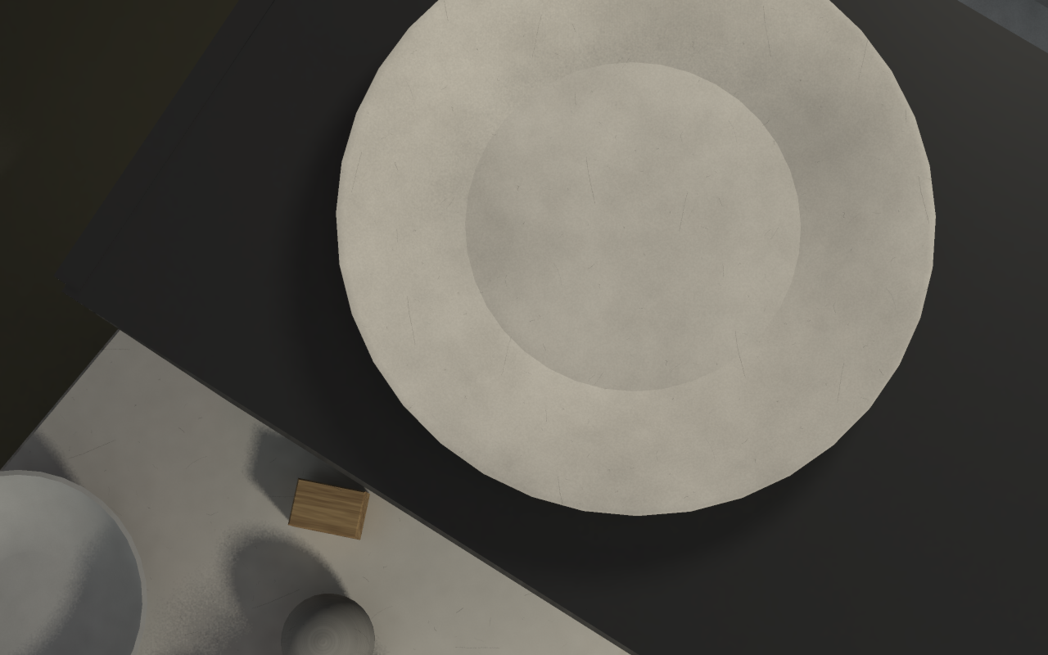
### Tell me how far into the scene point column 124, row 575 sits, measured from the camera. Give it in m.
1.093 m

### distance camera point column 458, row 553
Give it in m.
1.114 m

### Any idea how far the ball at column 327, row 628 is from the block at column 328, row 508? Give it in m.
0.076 m

